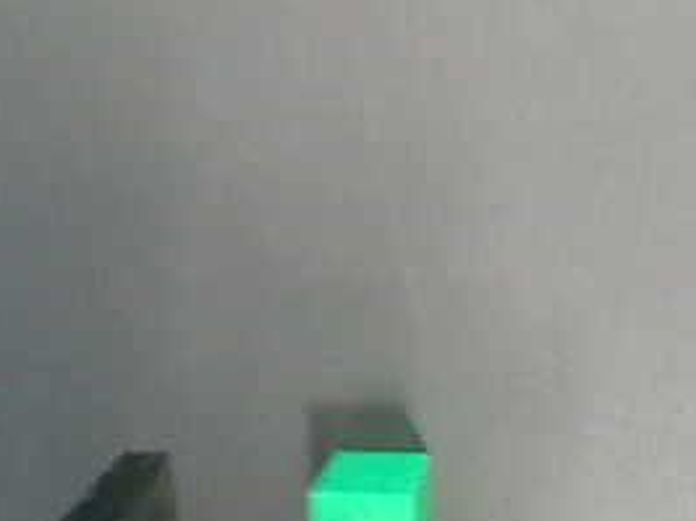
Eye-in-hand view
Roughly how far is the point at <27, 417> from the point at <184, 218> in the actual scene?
9.9 cm
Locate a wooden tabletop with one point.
not in this picture
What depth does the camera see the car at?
car not visible
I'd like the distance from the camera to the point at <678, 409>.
37.1 cm
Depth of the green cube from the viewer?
35.1 cm
